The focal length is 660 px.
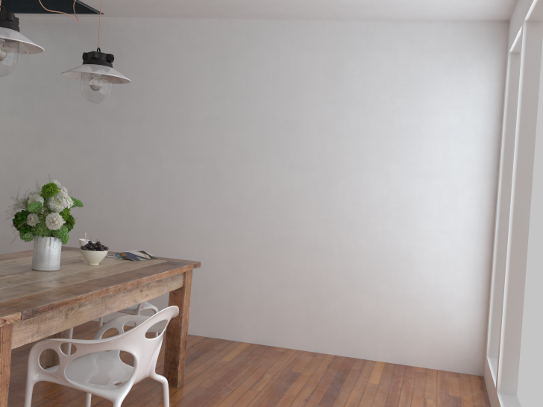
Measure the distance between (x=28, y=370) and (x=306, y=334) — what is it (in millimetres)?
2685

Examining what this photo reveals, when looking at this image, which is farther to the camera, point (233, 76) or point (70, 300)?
point (233, 76)

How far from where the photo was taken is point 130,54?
17.6 feet

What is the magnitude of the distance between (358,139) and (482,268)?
4.19 ft

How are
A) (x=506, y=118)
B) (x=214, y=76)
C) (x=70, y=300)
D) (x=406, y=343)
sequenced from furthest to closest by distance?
1. (x=214, y=76)
2. (x=406, y=343)
3. (x=506, y=118)
4. (x=70, y=300)

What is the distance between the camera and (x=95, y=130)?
214 inches

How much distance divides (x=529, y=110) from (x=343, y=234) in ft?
5.64

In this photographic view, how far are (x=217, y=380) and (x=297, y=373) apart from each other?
0.58 metres

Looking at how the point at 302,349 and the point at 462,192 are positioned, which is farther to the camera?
the point at 302,349

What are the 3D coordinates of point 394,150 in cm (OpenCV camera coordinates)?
(90, -39, 484)

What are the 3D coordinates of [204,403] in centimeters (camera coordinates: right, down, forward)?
(-37, 110, 370)

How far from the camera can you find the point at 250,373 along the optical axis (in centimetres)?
434

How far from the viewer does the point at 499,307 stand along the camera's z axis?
4.56 metres

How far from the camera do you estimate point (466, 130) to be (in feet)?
15.5

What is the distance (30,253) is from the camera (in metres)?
3.82

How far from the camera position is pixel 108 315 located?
5429 mm

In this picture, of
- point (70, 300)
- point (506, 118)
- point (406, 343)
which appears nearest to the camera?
point (70, 300)

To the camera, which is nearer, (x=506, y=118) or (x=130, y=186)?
(x=506, y=118)

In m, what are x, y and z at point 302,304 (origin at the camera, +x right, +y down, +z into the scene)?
(0.23, 0.76, 5.03)

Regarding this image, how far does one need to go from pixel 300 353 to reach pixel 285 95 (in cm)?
194

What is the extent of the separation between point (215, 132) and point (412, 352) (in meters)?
2.22

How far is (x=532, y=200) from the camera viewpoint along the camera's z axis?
19.8ft

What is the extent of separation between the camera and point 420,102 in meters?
4.79
